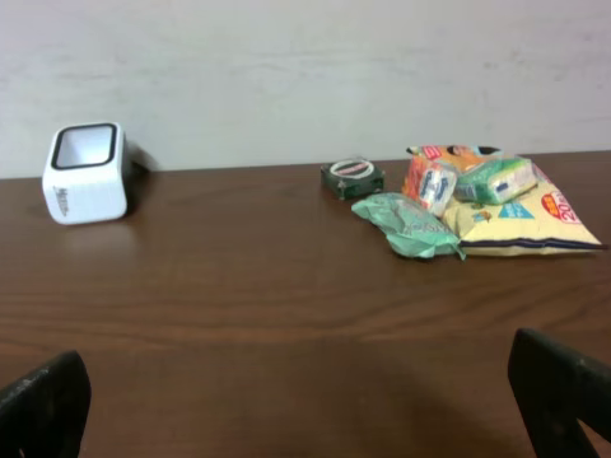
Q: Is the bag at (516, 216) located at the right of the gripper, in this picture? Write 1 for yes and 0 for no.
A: 1
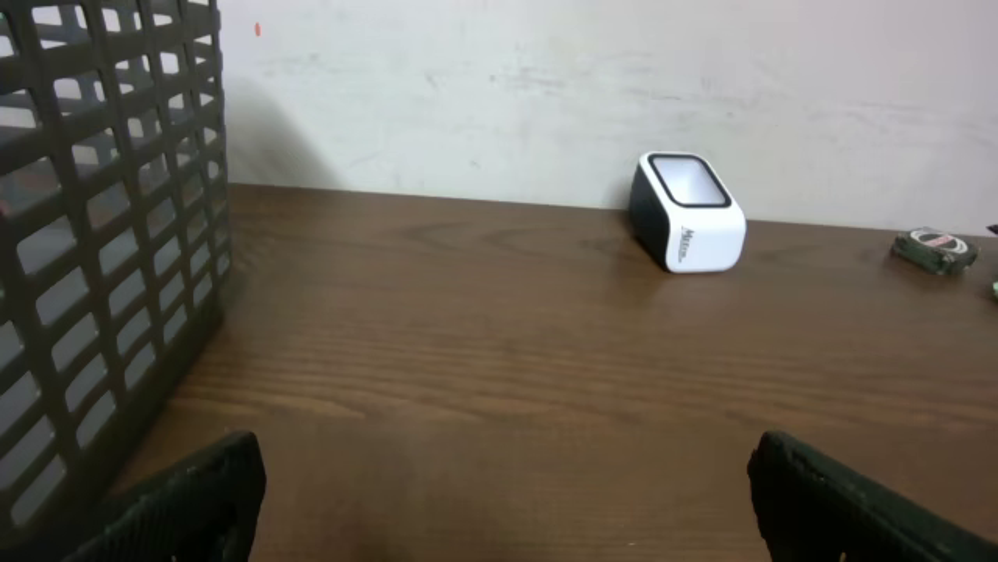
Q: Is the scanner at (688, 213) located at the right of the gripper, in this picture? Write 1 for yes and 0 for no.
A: 1
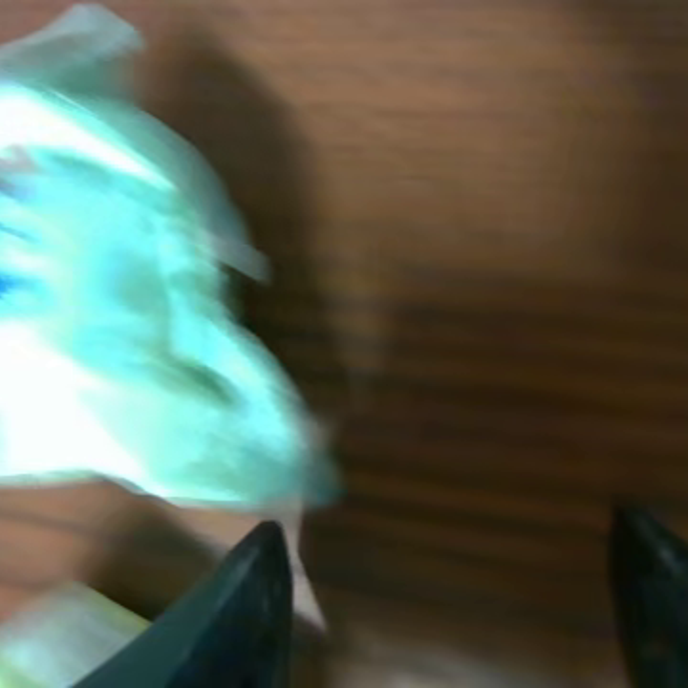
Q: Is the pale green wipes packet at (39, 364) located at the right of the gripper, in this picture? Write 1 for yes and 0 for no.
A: 0
